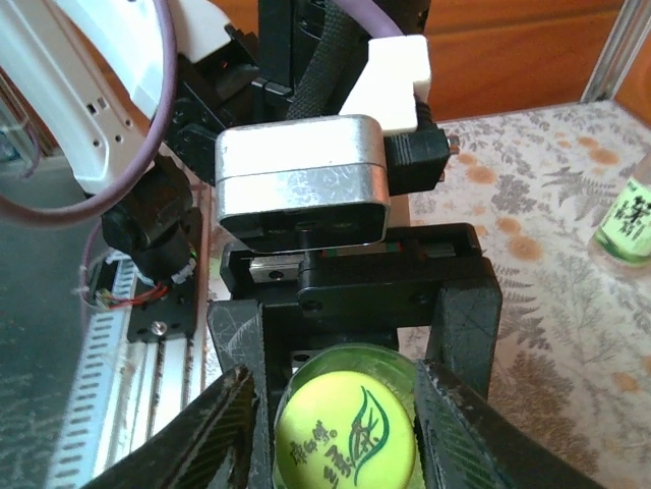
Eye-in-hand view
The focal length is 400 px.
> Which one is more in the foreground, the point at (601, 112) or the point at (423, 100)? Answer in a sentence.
Out of the point at (601, 112) and the point at (423, 100), closest to the camera is the point at (423, 100).
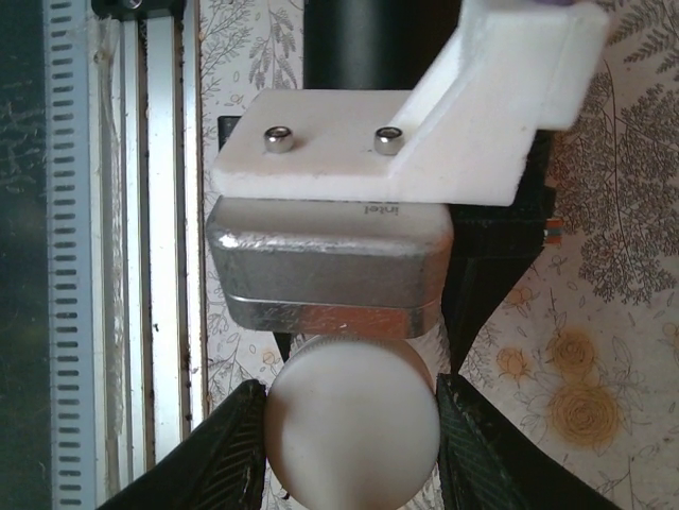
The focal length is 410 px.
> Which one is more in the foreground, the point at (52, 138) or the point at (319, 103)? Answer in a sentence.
Out of the point at (52, 138) and the point at (319, 103), closest to the camera is the point at (319, 103).
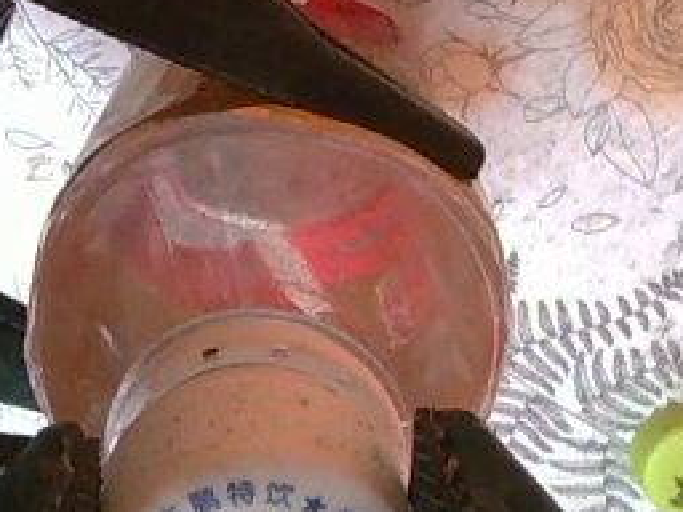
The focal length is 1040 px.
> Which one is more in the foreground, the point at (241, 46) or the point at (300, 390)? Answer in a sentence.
Out of the point at (241, 46) and the point at (300, 390), closest to the camera is the point at (300, 390).
